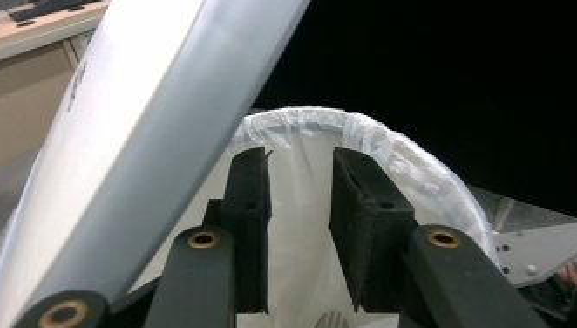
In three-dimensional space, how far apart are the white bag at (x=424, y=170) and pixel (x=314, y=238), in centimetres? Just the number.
14.3
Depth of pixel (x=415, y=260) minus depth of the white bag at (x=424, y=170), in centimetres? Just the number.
-13.9
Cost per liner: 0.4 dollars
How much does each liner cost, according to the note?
Each liner costs 0.4 dollars.
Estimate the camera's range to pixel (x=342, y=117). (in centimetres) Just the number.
26.0
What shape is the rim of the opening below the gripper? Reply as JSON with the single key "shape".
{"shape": "round"}
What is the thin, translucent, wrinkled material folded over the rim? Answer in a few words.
A plastic bin liner
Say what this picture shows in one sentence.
A black two-fingered gripper is held over an open bin lined with a translucent white plastic bag, with a desk in the background.
